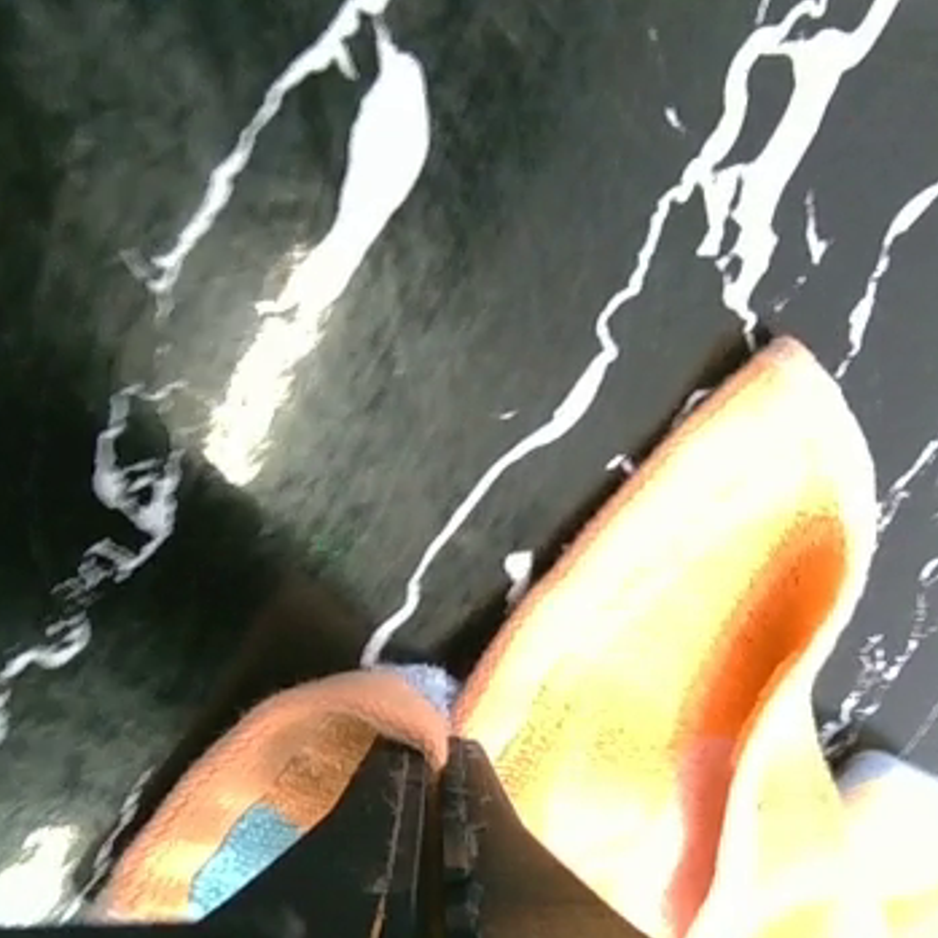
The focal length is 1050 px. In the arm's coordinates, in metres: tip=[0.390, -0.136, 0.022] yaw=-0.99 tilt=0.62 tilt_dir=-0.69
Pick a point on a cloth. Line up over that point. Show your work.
Cloth: pixel (641, 716)
Going straight down, the gripper lands at: (435, 754)
Offset right in the picture: about 0.041 m
Offset up in the picture: about -0.014 m, after correcting for the viewing angle (in raw pixels, the point is above the landing spot)
Picture right, in the arm's axes = (cos(yaw), sin(yaw)) = (cos(-0.99), sin(-0.99)) = (0.549, -0.836)
Picture up, in the arm's axes = (-sin(yaw), cos(yaw)) = (0.836, 0.549)
Move = offset right * picture right + offset up * picture up = 0.041 * (0.549, -0.836) + (-0.014) * (0.836, 0.549) = (0.011, -0.042) m
Goal = tip + move = (0.390, -0.136) + (0.011, -0.042) = (0.401, -0.178) m
Distance to move = sqrt(0.011^2 + (-0.042)^2) = 0.043 m
Lined up before the move (within 0.02 m)? 0.043 >= 0.02, so no
